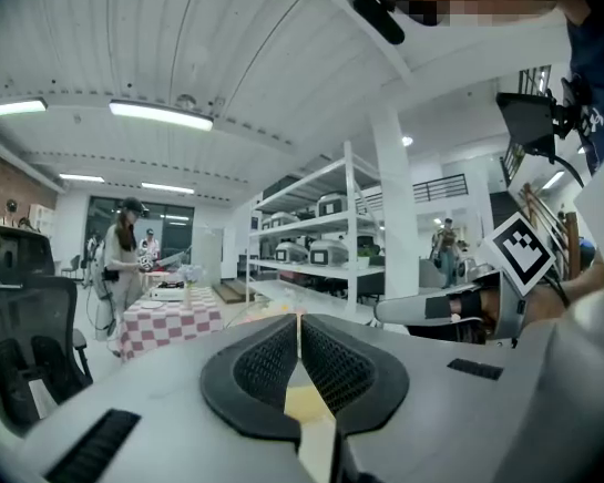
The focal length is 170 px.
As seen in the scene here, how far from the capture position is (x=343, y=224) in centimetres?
145.2

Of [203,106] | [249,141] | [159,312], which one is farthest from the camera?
[249,141]

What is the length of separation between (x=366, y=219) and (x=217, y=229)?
4710mm

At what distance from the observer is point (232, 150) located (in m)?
2.601

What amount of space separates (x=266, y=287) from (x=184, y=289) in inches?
56.14

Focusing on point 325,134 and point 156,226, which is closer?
point 325,134

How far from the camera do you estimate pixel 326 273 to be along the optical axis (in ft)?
4.225

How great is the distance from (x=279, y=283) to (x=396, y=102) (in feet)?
9.432

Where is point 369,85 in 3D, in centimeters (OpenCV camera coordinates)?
(77.5, -171.6, 135.6)

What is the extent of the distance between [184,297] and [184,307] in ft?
0.240

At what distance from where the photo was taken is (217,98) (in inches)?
56.76

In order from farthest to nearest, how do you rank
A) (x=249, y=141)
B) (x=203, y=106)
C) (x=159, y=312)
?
(x=249, y=141) → (x=203, y=106) → (x=159, y=312)

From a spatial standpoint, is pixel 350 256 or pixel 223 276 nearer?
pixel 350 256

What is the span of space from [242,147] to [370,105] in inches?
83.81

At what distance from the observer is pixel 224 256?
16.047 ft

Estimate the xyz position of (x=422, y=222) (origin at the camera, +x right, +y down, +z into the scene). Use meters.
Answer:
(4.769, -0.711, 5.799)

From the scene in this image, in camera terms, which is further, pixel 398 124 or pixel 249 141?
pixel 249 141

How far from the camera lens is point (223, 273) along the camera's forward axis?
481.0 centimetres

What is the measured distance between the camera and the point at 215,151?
2573mm

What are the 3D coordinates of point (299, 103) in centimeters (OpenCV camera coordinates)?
(-1.4, -168.1, 166.6)

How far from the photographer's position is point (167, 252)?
407.0 cm

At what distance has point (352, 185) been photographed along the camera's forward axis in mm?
1144

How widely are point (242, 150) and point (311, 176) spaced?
1.926 meters
